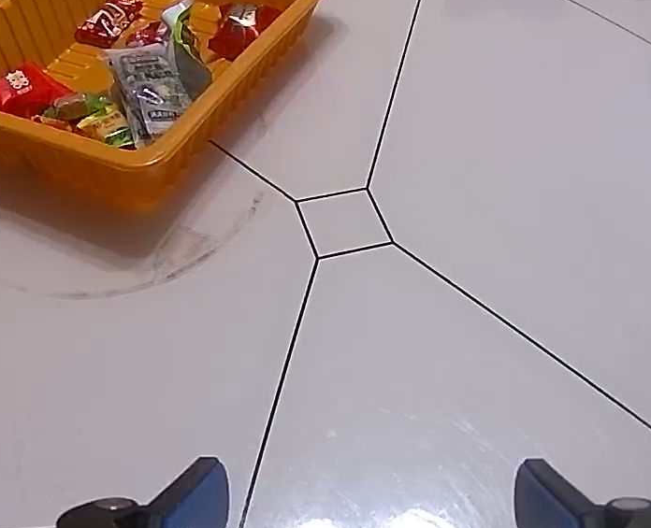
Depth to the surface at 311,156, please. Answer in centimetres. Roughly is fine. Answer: 44cm
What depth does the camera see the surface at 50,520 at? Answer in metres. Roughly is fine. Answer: 0.28m
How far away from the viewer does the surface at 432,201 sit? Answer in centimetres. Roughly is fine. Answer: 42cm
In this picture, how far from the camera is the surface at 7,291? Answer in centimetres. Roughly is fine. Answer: 36cm
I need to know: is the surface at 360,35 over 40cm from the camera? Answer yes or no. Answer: Yes
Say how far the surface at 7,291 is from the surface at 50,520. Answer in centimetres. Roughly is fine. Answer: 14cm
